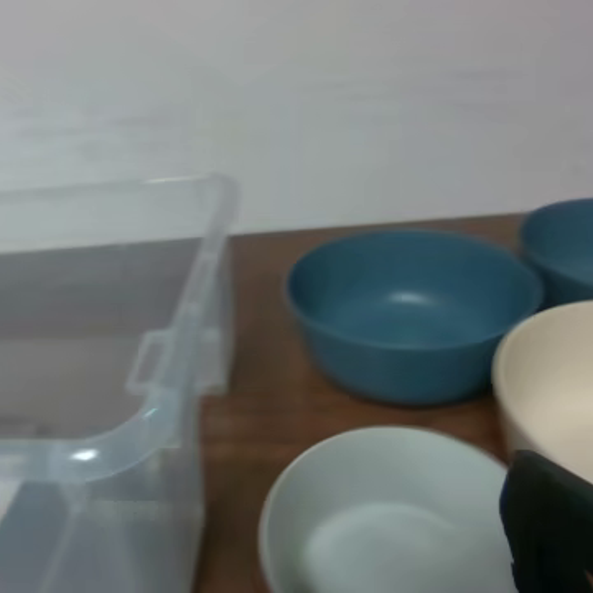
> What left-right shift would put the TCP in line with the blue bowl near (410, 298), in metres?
0.140 to the right
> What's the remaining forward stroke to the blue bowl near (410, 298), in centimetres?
32.9
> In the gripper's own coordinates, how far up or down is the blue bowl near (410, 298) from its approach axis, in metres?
0.115 down
